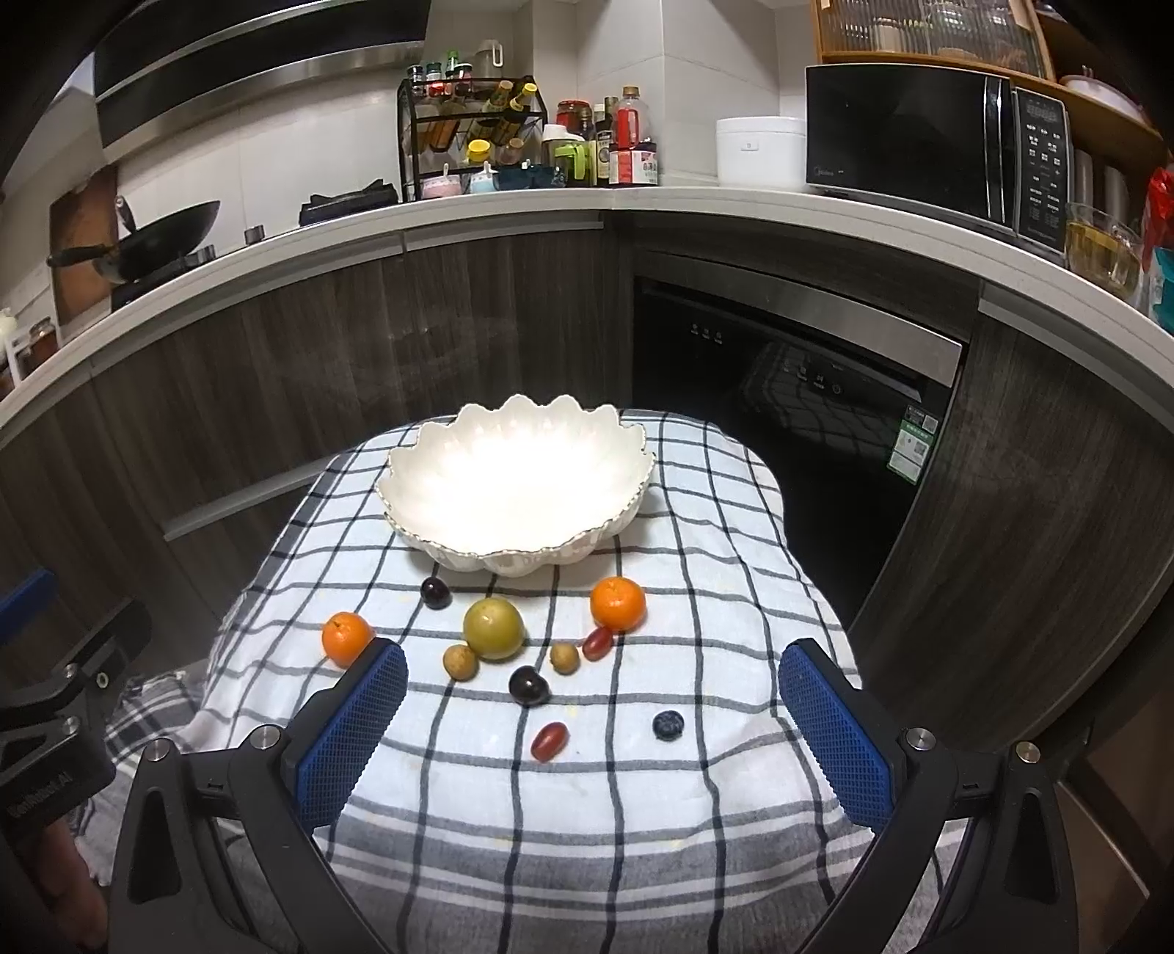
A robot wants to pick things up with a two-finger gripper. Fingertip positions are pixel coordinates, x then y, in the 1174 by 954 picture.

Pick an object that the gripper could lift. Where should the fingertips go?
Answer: [[665, 753], [671, 703]]

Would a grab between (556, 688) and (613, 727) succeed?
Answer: No

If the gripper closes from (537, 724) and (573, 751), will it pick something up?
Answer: Yes

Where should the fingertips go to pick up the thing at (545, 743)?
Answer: [[528, 727], [572, 758]]

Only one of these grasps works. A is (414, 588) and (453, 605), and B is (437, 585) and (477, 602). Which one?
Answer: A

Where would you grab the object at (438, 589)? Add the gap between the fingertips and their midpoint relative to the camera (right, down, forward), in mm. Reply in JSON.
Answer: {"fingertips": [[400, 604], [470, 581]], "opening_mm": 68, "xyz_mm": [-140, 77, 381]}

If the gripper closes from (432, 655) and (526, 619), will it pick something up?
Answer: Yes

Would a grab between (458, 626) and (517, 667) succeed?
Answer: Yes

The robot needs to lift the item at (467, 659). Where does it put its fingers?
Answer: [[455, 627], [531, 660]]

